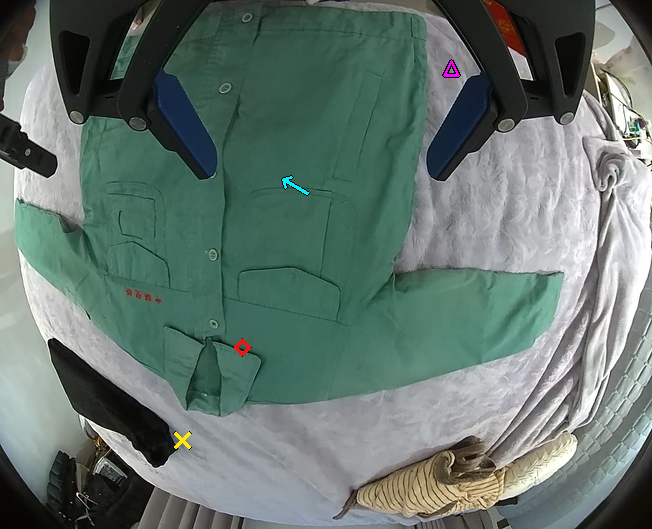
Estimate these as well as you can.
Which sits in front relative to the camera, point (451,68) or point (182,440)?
point (451,68)

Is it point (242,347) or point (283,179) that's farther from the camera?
point (242,347)

